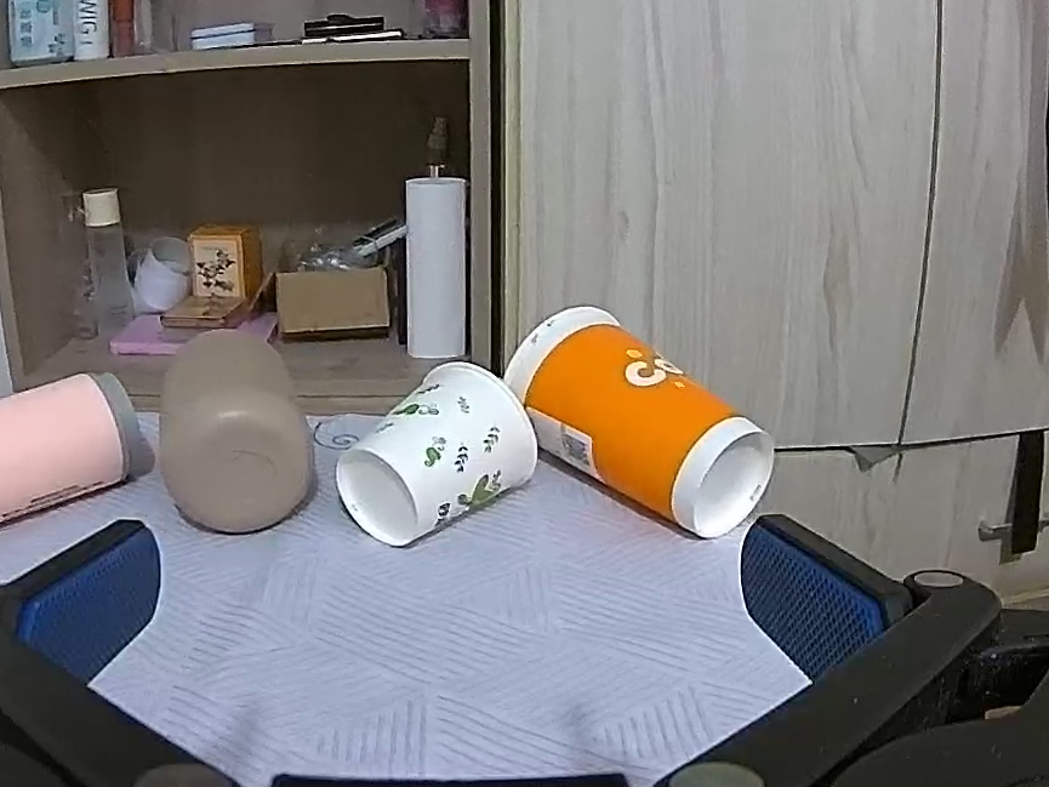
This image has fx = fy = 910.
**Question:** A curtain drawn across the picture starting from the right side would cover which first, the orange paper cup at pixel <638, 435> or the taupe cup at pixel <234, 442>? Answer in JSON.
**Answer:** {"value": "the orange paper cup"}

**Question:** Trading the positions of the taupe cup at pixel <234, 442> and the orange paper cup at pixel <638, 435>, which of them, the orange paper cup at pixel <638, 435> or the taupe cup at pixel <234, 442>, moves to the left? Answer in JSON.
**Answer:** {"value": "the orange paper cup"}

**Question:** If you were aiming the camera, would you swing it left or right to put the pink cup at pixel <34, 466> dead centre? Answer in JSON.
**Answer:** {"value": "left"}

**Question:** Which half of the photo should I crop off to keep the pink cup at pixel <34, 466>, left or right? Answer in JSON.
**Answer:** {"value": "right"}

